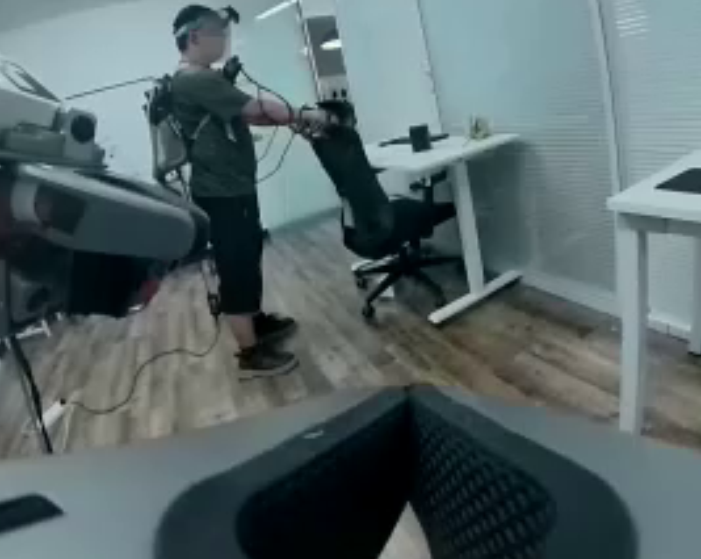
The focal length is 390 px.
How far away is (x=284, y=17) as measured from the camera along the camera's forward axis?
12.531 feet

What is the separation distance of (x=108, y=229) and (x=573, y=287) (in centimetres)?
195.2

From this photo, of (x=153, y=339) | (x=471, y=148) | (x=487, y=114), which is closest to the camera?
(x=471, y=148)

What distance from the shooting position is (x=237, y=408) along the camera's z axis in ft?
5.968

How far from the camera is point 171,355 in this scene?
2419 mm

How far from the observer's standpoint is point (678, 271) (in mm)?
1226

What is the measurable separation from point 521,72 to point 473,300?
1166mm

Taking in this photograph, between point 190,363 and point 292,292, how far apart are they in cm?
85.3

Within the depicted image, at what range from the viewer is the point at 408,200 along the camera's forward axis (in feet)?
6.929

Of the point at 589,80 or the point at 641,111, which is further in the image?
the point at 589,80

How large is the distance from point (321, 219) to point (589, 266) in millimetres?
3221

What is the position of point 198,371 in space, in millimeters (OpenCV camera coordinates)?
(-825, 510, 2180)

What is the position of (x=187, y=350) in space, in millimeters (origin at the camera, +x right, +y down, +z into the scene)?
(-982, 444, 2424)

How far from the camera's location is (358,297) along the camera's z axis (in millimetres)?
2503

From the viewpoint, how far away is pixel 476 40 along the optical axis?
1.678 m

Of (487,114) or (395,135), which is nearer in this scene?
(487,114)

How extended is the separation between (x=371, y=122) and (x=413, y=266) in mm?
1435

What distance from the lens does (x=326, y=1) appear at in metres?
3.673

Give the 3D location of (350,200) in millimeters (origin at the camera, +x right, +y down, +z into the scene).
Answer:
(-5, -405, 2041)

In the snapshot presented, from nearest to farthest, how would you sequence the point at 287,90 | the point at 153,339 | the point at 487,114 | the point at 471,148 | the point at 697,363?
the point at 697,363, the point at 471,148, the point at 487,114, the point at 153,339, the point at 287,90

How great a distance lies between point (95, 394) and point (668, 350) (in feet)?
9.312

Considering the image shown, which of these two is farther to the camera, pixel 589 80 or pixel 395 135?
pixel 395 135

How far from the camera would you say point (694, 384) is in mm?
1100
